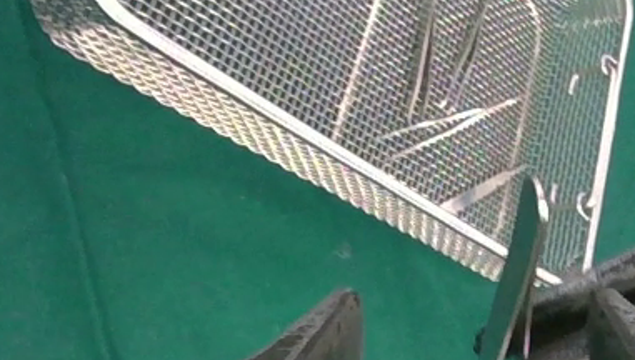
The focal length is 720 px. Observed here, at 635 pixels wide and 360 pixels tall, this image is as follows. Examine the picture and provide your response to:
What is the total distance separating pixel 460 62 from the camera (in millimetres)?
490

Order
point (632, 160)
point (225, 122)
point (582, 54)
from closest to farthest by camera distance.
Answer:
1. point (225, 122)
2. point (582, 54)
3. point (632, 160)

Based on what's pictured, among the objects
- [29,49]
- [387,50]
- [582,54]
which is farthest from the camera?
[582,54]

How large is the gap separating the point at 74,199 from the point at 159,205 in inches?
1.44

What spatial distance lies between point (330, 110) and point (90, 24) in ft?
0.504

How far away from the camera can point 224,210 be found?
37.2cm

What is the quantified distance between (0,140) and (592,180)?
35.5cm

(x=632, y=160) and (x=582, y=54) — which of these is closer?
(x=582, y=54)

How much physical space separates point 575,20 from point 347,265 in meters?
0.285

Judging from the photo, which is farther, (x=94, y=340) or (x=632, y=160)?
(x=632, y=160)

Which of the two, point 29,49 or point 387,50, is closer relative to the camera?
point 29,49

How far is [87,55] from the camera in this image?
1.068 ft

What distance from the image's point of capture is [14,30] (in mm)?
322

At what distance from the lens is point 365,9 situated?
0.442 metres

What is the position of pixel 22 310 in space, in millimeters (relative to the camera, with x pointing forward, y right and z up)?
(314, -113, -52)

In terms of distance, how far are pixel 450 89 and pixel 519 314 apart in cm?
34.9

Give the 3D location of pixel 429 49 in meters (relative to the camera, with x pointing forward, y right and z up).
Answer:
(0.469, 0.073, 0.085)

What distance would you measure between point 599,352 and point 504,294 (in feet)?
0.129

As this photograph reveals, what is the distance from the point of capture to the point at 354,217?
1.384 ft

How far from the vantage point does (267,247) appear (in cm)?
38.6

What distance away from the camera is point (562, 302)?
0.488ft

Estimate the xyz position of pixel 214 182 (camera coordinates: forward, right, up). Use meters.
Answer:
(0.370, -0.048, -0.002)

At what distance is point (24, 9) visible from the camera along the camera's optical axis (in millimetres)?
325
